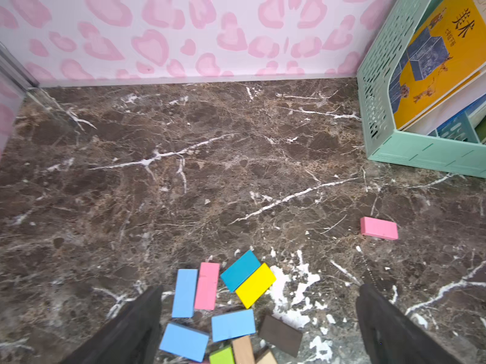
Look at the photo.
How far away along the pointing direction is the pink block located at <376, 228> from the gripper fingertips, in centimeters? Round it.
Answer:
That'd be 23 centimeters.
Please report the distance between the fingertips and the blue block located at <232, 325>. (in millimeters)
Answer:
That's about 248 millimeters.
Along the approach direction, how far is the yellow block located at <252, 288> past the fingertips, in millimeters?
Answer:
Roughly 148 millimeters ahead of the tips.
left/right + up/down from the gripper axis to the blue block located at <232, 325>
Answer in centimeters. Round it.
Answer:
You'd move 4 centimeters left and 22 centimeters down.
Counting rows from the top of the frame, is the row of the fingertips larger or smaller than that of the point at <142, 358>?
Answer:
The row number is smaller for the fingertips.
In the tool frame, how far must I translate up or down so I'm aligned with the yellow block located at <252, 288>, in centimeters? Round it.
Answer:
It's 19 centimeters down in the gripper's frame.
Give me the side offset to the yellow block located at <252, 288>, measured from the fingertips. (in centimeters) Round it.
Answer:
Approximately 1 centimeter left.
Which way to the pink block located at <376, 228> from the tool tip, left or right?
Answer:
The pink block located at <376, 228>? right.
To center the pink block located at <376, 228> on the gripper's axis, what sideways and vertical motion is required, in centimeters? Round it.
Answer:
It's 21 centimeters right and 15 centimeters down.
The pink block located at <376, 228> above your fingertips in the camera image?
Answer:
Yes.
